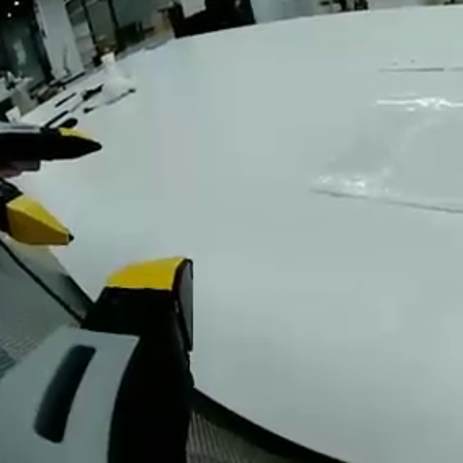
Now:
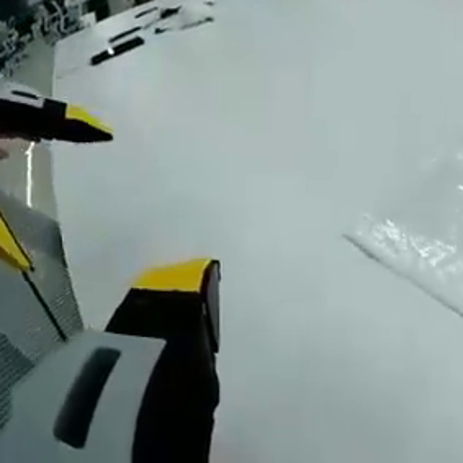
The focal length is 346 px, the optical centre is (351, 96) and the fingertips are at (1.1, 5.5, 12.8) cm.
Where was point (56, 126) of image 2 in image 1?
[54, 148]
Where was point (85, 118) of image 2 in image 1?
[78, 134]
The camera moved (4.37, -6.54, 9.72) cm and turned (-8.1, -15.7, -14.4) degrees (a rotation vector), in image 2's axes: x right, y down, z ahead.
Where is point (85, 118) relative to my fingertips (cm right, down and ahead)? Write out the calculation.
In image 1: (78, 134)
Lens distortion: large, but it has little effect on this depth
With the camera's turn undone = (78, 134) rotated by (8.1, 15.7, 14.4) degrees = (210, 35)
Shift in x = 210 - 85 = 125 px
Pixels from centre = 210 - 351 = -141 px
Depth = (focal length · move right - pixels from centre · move ahead) / shift = (346 · 4.37 - (-141) · 9.72) / 125 = (1512.02 - (-1370.52)) / 125 = 2882.54 / 125 = 23.1 cm
Right of the camera ≈ -22.7 cm
Down from the camera ≈ 1.9 cm
Offset = (right, down, depth) - fingertips = (-22.7, 1.9, 23.1) - (1.1, 5.5, 12.8) = (-23.8, -3.6, 10.3) cm
Would closing now pinch that exact spot? no
